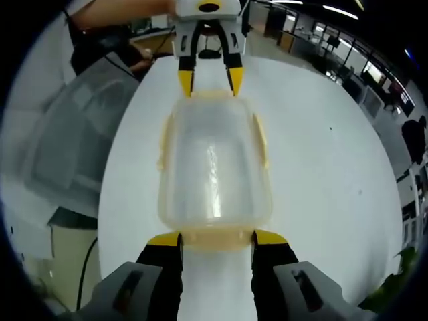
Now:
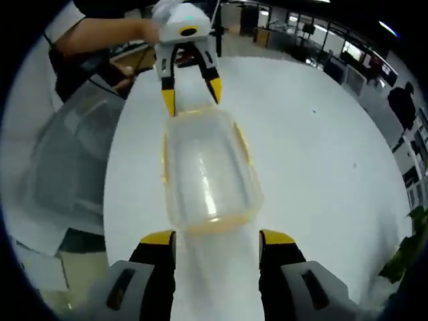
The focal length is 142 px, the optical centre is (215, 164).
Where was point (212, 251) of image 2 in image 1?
[208, 253]
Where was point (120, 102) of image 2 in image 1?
[134, 83]
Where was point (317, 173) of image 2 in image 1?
[325, 189]
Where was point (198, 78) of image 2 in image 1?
[217, 69]
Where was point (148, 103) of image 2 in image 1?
[164, 88]
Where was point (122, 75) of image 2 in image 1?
[140, 56]
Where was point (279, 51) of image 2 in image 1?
[301, 58]
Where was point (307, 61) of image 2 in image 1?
[327, 73]
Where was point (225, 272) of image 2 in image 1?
[218, 276]
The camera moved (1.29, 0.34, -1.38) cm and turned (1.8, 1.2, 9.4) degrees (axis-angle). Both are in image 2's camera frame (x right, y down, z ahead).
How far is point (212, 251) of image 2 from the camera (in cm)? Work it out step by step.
In image 1: (208, 253)
Lens distortion: too large to triangulate
Depth ~ 18.1 cm
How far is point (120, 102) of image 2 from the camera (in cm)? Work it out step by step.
In image 1: (134, 83)
Lens distortion: too large to triangulate
Depth ~ 38.1 cm
